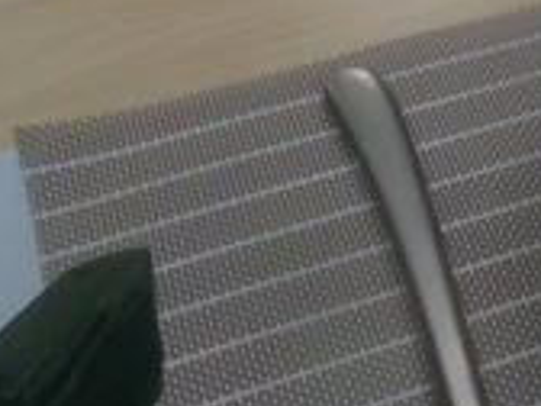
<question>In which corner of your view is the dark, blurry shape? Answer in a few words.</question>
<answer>The bottom left corner</answer>
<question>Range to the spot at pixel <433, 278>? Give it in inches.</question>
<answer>That's 7 inches.</answer>
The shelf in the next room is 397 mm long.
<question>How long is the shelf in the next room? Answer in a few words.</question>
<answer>397 mm</answer>
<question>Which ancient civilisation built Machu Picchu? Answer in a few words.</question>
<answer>The Inca</answer>
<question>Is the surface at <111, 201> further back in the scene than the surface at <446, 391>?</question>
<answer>yes</answer>
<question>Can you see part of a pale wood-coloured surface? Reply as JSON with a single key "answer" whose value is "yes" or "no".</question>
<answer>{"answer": "yes"}</answer>
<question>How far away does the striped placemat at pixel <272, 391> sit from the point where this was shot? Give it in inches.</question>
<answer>6 inches from the camera.</answer>
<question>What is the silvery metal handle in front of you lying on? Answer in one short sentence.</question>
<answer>The silvery metal handle is lying on a striped placemat.</answer>
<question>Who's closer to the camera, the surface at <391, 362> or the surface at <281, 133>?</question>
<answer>That's the surface at <391, 362>.</answer>
